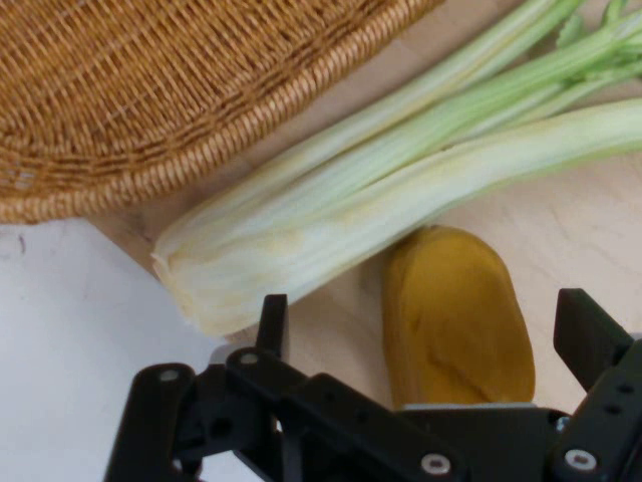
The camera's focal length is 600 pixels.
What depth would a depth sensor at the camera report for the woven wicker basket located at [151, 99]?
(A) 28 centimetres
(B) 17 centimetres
(A)
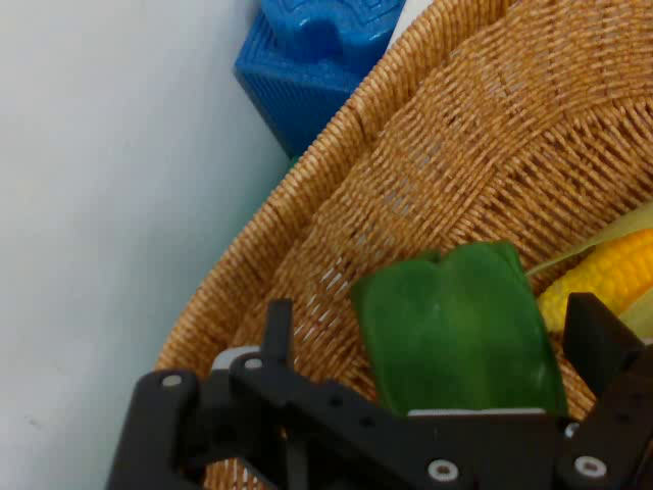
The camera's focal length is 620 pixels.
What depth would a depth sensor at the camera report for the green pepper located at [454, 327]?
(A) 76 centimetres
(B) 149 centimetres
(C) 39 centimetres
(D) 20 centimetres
(D)
